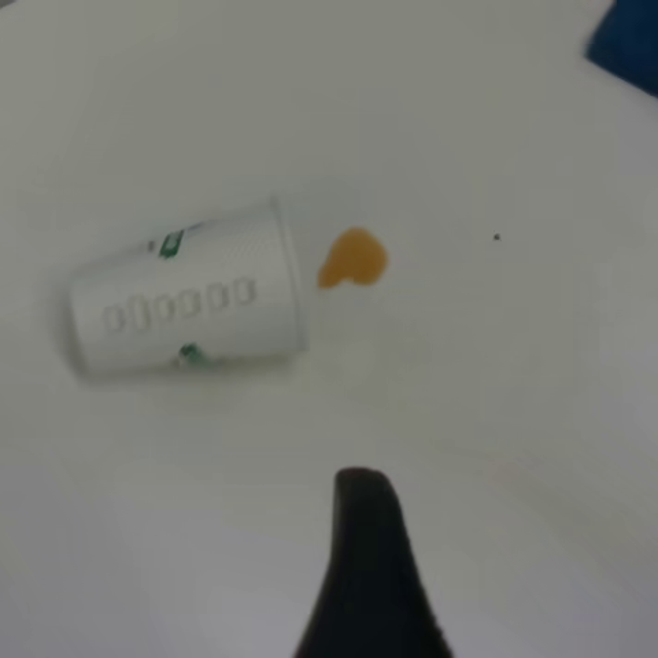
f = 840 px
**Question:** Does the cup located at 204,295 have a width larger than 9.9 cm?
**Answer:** nope

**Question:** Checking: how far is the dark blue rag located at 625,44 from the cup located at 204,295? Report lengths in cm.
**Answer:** Looks like 36.2 cm.

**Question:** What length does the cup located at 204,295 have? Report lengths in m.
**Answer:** 0.124 m end to end.

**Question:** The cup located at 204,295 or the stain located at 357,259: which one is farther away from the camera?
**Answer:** That's the stain.

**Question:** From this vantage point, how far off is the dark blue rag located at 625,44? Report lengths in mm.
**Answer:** It's about 575 mm away.

